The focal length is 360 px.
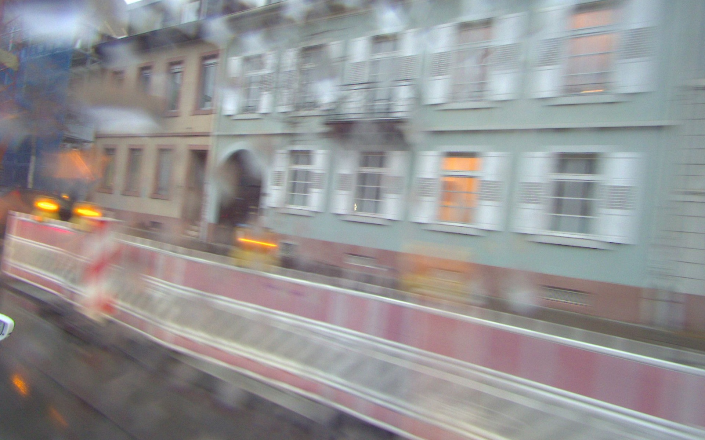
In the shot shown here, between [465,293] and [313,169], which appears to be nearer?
[465,293]

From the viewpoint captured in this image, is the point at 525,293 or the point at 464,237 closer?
the point at 525,293

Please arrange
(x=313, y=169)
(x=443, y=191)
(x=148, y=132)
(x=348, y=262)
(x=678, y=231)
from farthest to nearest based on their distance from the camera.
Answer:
(x=148, y=132), (x=313, y=169), (x=348, y=262), (x=443, y=191), (x=678, y=231)

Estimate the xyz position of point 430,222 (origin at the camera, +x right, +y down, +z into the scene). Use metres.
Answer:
(2.16, -0.20, 10.23)

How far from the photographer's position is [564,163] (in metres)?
9.22

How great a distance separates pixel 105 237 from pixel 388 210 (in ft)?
25.6

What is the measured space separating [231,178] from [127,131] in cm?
734

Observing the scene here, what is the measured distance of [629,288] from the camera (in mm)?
8044

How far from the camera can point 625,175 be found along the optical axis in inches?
322

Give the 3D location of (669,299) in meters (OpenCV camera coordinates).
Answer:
(6.66, 1.41, 7.64)

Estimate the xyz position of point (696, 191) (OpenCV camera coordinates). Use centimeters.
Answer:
(714, -77, 758)

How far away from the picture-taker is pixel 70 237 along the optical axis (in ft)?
13.0

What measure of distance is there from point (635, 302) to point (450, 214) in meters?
4.57

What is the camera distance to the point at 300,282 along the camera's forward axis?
26.4 feet

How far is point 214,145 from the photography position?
47.7 ft

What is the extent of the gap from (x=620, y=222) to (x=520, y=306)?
2.84m

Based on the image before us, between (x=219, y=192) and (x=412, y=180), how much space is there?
323 inches

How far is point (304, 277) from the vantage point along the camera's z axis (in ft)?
24.6

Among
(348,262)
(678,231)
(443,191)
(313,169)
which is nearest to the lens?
(678,231)

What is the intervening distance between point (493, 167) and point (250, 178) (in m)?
8.77

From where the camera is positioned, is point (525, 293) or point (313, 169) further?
point (313, 169)

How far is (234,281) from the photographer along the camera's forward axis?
7835mm

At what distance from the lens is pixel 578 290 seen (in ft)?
27.9
